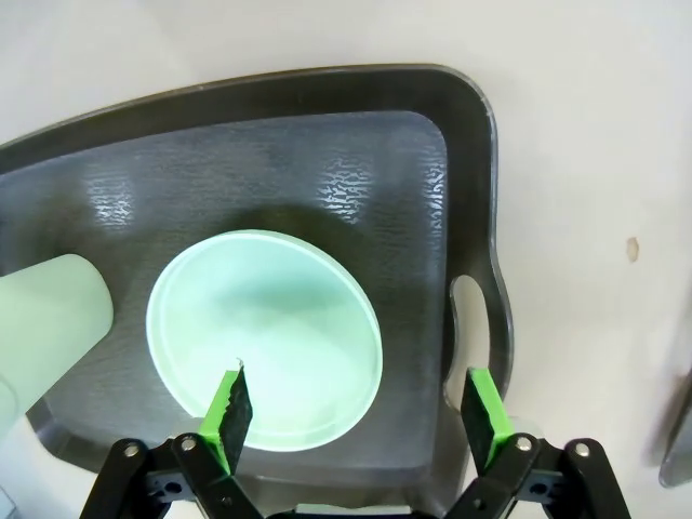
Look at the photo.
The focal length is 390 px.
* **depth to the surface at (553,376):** 22.2 cm.
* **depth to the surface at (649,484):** 24.8 cm.
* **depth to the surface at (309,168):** 19.6 cm.
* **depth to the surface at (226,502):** 7.6 cm.
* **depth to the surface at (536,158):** 18.4 cm.
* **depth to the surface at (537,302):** 20.8 cm.
